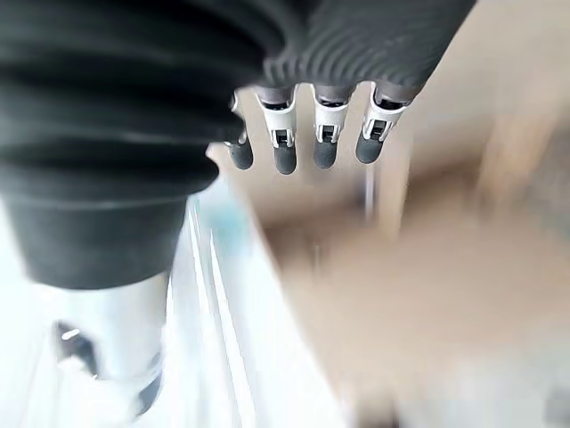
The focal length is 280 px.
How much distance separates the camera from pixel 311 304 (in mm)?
667

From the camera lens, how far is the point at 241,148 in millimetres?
189

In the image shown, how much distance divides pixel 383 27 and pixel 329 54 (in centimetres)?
1.3

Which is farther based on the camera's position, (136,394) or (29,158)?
(136,394)

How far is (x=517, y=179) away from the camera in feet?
2.511

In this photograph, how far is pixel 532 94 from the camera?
0.599m

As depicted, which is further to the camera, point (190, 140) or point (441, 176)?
point (441, 176)

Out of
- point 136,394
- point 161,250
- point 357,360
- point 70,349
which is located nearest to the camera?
point 161,250

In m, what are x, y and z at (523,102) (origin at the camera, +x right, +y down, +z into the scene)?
(0.567, -0.280, 0.621)

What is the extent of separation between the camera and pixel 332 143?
19.8 centimetres

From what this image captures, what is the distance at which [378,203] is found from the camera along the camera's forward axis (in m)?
0.729

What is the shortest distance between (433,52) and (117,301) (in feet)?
0.476

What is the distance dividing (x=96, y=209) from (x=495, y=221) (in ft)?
3.000

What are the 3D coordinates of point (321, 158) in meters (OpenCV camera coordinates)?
(0.039, -0.053, 0.216)

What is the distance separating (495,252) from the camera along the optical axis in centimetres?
70.0

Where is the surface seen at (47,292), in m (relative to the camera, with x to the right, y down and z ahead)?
(-0.092, 0.027, 0.115)

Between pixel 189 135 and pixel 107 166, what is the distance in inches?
0.81

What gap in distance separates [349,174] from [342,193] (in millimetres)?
59

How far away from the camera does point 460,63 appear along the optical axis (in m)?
0.456

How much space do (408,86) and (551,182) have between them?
87.5 cm

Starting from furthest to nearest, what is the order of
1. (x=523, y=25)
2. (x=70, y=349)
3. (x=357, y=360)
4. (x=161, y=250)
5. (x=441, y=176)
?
(x=441, y=176) → (x=357, y=360) → (x=523, y=25) → (x=70, y=349) → (x=161, y=250)

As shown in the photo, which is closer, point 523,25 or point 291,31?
point 291,31

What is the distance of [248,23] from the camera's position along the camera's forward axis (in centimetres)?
5.3
